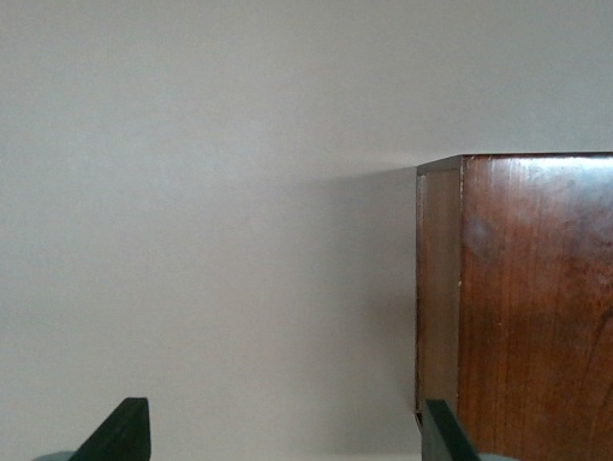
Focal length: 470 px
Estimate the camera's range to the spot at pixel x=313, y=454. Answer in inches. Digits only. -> 25.8
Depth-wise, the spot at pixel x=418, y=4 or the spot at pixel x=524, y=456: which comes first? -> spot at pixel x=524, y=456
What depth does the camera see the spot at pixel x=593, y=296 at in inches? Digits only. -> 16.0
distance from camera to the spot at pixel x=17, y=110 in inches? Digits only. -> 24.9
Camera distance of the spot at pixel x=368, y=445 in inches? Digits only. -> 25.6
